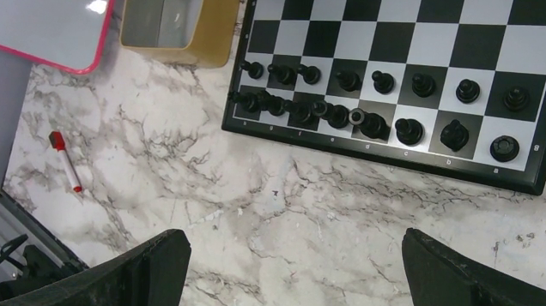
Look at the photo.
Is the board at pixel 493,33 within a radius of 16 centimetres around the gripper fingertips?
1) No
2) Yes
=> 1
